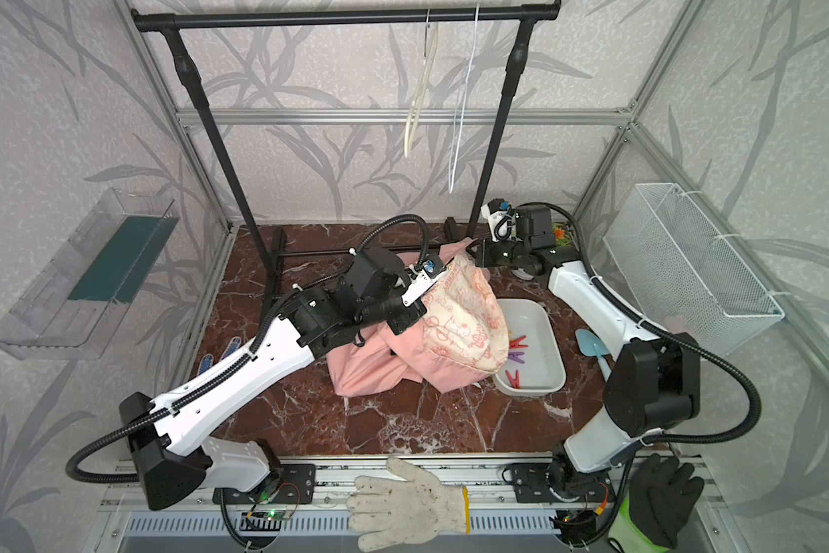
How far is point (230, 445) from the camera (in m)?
0.57
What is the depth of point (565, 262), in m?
0.62
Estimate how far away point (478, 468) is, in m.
0.78
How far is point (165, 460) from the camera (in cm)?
37.5
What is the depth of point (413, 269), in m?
0.55
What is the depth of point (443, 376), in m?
0.73
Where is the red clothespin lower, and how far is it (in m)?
(513, 381), 0.879 m
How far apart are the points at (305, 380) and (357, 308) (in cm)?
48.8
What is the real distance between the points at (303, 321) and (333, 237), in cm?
74.9
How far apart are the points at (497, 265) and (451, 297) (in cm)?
12.0
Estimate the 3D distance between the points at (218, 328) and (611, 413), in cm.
90.3
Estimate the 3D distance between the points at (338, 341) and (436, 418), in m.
0.49
